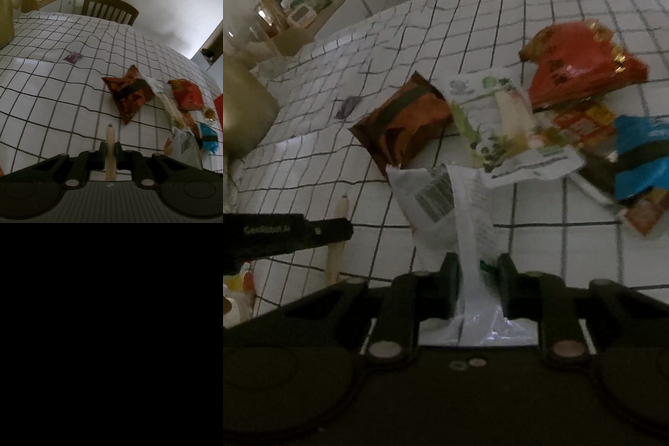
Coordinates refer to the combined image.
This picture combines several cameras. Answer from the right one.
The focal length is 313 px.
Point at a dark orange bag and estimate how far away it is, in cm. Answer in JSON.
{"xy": [406, 115], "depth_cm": 26.3}
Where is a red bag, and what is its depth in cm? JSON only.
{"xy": [577, 61], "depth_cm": 22.3}
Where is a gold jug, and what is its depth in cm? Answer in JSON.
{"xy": [226, 103], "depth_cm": 38.5}
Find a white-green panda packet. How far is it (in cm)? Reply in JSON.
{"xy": [507, 123], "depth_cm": 24.8}
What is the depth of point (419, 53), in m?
0.400
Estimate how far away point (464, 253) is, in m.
0.134
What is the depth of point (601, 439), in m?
0.032
